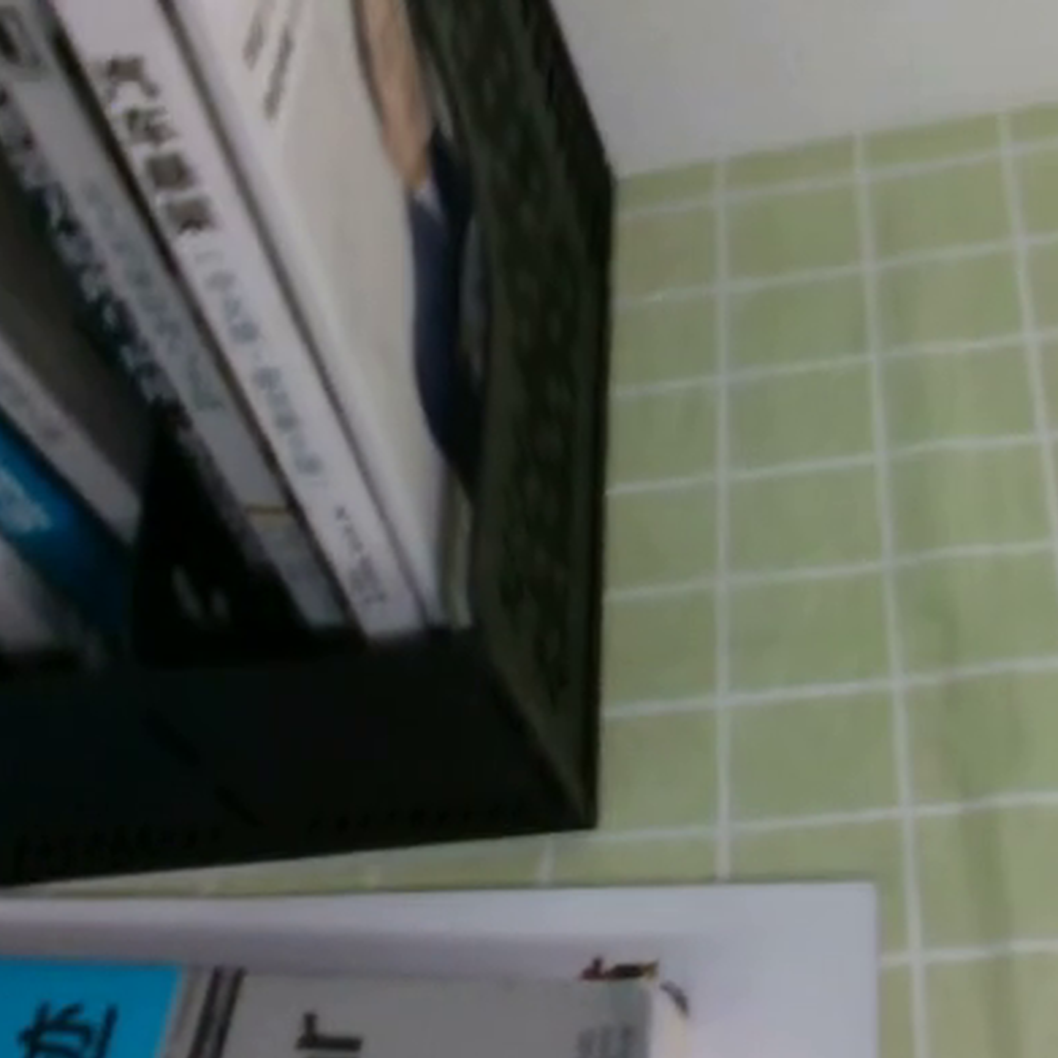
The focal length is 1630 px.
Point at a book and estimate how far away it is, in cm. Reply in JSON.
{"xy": [147, 96], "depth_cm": 25.5}
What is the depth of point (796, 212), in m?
0.572
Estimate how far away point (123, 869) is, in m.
0.455
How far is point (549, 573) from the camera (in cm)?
43.5
